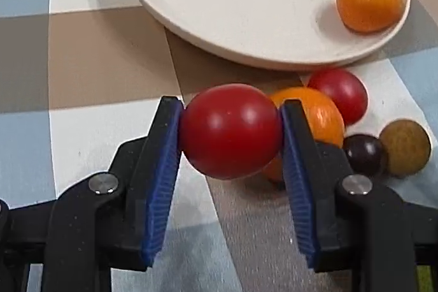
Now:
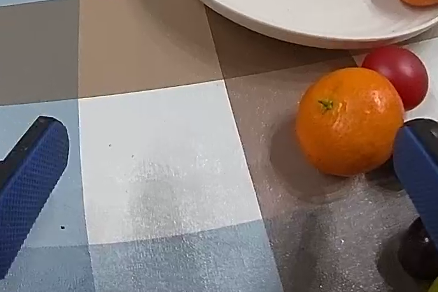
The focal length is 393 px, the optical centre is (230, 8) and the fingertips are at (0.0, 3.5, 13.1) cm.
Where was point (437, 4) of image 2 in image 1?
[379, 30]
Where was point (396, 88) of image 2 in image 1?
[337, 106]
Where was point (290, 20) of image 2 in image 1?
[243, 42]
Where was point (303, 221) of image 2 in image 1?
[255, 223]
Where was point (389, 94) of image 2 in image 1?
[330, 110]
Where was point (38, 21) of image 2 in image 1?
[10, 35]
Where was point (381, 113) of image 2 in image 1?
[323, 127]
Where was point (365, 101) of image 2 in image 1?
[309, 117]
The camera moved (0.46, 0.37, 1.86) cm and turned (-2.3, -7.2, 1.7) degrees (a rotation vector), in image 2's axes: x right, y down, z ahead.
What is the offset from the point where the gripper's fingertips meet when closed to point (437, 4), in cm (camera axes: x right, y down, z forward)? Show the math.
In image 1: (379, 30)
Lens distortion: too large to triangulate
Depth by eye ≈ 19.6 cm
Right of the camera ≈ 11.5 cm
Down from the camera ≈ -0.3 cm
Offset = (right, down, depth) - fingertips = (11.5, -0.3, 19.6) - (0.0, 3.5, 13.1) = (11.5, -3.8, 6.5) cm
Would closing now pinch that exact spot? no
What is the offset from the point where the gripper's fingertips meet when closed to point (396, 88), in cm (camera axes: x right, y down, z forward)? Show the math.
In image 1: (337, 106)
Lens distortion: too large to triangulate
Depth by eye ≈ 15.1 cm
Right of the camera ≈ 6.9 cm
Down from the camera ≈ 3.3 cm
Offset = (right, down, depth) - fingertips = (6.9, 3.3, 15.1) - (0.0, 3.5, 13.1) = (6.9, -0.2, 2.0) cm
Would closing now pinch that exact spot? no
